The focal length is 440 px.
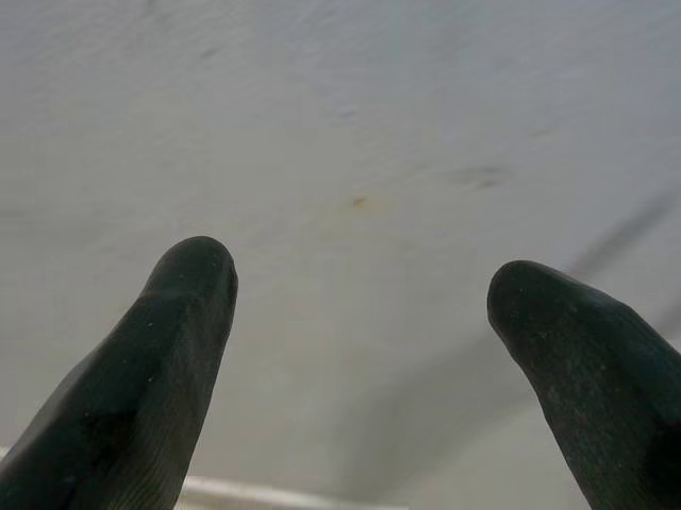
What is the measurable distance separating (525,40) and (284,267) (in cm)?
19.7

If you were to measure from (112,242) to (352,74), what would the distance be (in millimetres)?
220

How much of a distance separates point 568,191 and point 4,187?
1.194 feet

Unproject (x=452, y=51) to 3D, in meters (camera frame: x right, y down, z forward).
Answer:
(0.050, -0.092, 0.197)

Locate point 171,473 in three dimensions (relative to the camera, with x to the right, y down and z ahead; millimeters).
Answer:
(-27, 34, 66)

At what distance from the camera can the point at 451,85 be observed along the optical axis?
207 millimetres

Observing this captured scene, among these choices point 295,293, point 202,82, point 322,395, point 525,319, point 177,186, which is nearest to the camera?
point 525,319

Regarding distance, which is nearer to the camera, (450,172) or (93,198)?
(450,172)

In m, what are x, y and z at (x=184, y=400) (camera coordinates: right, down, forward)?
(-0.026, 0.024, 0.069)

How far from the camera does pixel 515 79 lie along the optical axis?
200mm

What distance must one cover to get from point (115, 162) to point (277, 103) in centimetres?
11.7

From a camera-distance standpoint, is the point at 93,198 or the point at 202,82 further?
the point at 93,198

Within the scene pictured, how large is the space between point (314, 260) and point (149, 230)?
11.8cm

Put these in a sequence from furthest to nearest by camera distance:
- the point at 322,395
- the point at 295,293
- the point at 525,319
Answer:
the point at 322,395, the point at 295,293, the point at 525,319

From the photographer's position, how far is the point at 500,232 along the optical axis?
0.259 m

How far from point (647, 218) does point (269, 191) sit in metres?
0.216

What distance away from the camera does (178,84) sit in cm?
22.8

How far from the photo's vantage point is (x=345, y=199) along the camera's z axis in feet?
0.855

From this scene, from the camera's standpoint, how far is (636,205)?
23.4cm

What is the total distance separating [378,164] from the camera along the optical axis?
0.792 ft

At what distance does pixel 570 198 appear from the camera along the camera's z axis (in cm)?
23.7

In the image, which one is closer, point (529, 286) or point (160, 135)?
point (529, 286)

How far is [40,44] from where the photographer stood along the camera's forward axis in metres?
0.225
